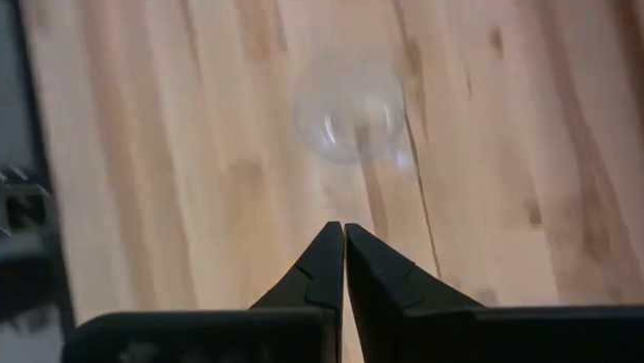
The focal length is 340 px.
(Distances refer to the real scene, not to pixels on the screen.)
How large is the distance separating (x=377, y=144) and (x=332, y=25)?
11.0 cm

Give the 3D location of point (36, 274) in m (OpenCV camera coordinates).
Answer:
(-0.283, 0.092, 0.330)

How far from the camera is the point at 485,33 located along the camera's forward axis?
0.27m

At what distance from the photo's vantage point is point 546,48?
0.26 m

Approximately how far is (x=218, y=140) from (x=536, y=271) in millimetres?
288

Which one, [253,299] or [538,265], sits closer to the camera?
[538,265]

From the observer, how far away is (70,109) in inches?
13.19

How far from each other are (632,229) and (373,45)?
0.803 feet

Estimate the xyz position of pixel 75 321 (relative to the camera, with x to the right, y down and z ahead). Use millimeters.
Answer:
(-249, 142, 336)

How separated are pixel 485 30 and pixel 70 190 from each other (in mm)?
413

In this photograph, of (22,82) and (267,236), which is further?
(22,82)

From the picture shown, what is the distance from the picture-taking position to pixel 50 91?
33.9cm

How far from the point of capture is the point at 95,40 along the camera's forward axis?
0.33m

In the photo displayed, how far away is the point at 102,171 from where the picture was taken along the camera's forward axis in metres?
0.33

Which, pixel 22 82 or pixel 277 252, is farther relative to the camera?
pixel 22 82

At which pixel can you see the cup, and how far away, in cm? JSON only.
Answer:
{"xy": [351, 112], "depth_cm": 28.9}

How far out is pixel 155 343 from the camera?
3.5cm

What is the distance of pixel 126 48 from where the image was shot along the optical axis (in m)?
0.33
